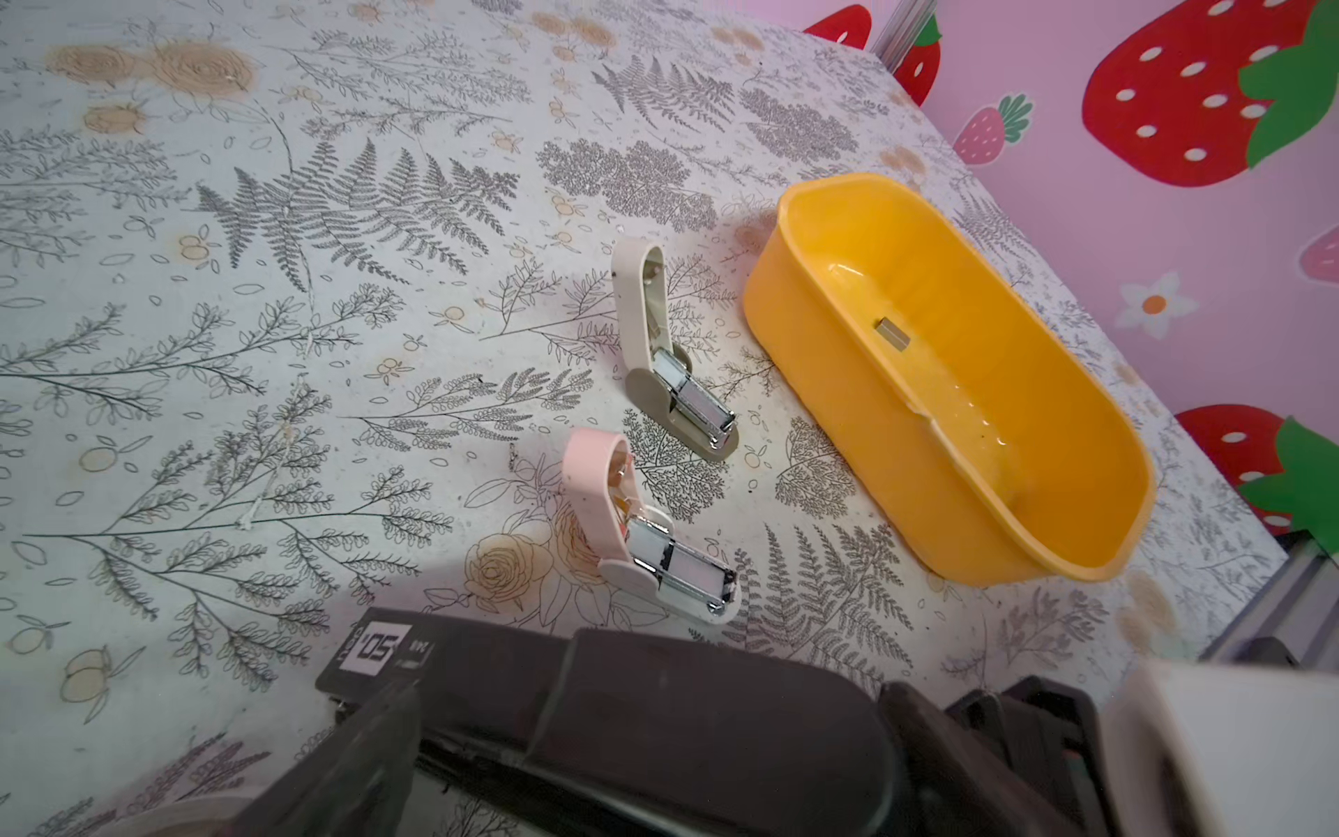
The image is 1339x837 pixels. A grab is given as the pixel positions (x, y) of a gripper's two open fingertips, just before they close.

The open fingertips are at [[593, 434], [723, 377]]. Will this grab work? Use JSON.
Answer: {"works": false, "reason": "misses"}

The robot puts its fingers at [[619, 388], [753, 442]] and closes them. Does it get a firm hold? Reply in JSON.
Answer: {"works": false, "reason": "finger_hits_object"}

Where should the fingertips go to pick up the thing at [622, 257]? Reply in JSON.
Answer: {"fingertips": [[607, 248], [720, 387]]}

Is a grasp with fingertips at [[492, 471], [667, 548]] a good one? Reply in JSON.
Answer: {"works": true}

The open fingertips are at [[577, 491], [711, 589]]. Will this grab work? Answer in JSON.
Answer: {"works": false, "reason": "finger_hits_object"}

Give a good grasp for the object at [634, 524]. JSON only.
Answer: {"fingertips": [[633, 610], [670, 499]]}

